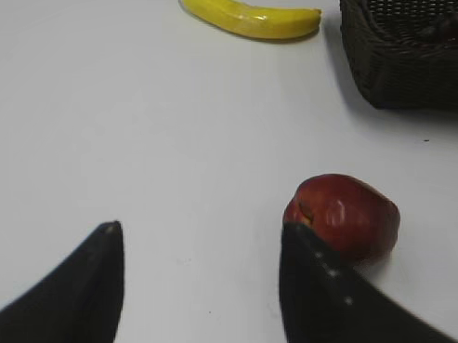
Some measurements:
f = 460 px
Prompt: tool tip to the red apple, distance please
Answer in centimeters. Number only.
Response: 22.9

